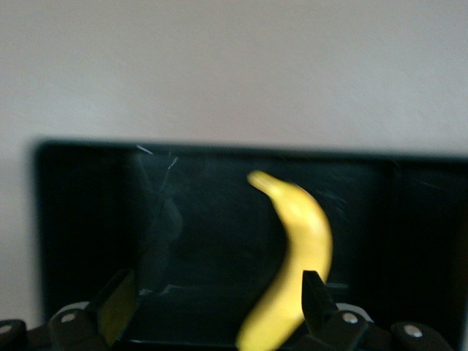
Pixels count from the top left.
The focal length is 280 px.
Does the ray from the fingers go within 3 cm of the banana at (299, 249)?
no
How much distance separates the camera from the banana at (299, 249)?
26 cm.
